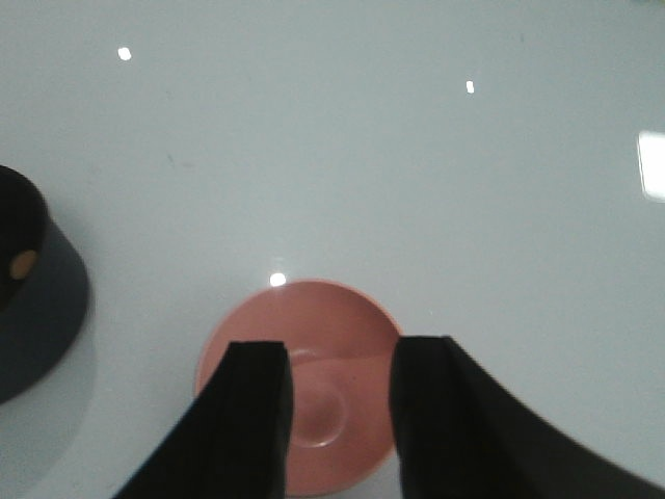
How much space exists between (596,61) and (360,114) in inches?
10.89

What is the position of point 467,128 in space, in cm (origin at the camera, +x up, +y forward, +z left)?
(11.1, 52.2, -14.0)

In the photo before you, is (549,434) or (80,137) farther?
(80,137)

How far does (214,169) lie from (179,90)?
0.440ft

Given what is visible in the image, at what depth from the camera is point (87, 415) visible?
1.185 feet

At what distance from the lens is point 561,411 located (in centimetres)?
35.3

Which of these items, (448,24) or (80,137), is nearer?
(80,137)

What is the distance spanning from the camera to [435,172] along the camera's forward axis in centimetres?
48.9

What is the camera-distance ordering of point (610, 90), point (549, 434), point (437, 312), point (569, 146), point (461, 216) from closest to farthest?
1. point (549, 434)
2. point (437, 312)
3. point (461, 216)
4. point (569, 146)
5. point (610, 90)

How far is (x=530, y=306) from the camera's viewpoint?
40.2 centimetres

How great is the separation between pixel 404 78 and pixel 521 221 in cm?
22.1

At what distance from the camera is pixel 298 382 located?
35.6 cm

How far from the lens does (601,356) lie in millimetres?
376

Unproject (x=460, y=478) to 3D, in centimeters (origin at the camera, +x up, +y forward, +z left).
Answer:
(-3.4, 7.2, -1.8)

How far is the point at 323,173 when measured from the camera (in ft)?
1.618

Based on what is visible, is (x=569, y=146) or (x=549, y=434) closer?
(x=549, y=434)

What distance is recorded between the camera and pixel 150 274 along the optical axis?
42.9cm

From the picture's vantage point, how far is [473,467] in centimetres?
7.4

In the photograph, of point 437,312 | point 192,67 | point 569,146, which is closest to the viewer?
point 437,312

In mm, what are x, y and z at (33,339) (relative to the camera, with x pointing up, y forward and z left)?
(-68, 347, 199)

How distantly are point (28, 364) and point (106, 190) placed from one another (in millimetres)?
188

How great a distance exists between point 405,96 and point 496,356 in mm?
301

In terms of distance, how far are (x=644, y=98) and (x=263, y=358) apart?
579 mm
